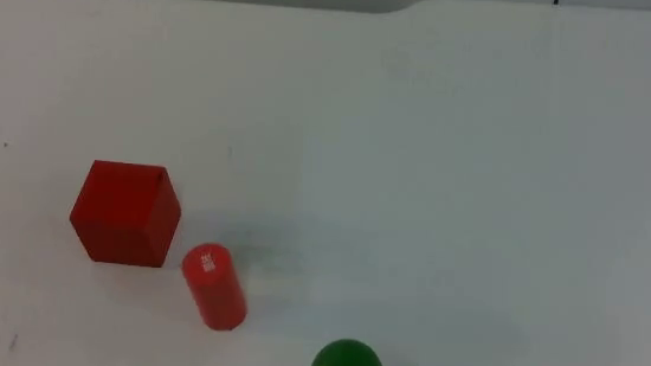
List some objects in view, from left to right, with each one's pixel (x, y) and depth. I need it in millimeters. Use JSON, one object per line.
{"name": "red cube", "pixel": [121, 213], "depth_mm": 453}
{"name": "red cylinder", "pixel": [210, 275], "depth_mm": 418}

